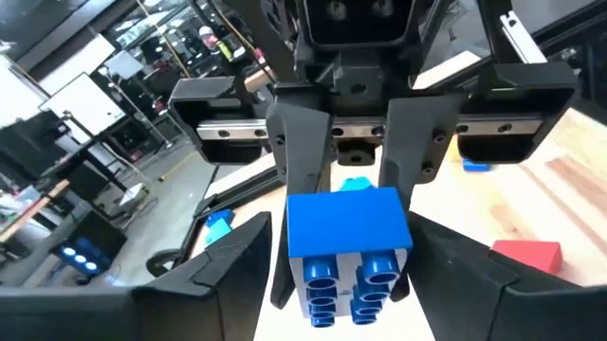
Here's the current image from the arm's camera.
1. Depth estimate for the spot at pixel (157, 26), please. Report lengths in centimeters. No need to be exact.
413 cm
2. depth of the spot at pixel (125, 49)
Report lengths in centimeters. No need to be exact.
422 cm
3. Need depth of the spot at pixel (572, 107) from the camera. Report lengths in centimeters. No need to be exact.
42 cm
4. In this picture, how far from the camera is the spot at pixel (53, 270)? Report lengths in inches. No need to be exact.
124 in
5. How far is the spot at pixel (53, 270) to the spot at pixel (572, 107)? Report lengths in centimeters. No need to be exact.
421 cm
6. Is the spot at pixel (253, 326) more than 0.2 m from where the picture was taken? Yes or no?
No
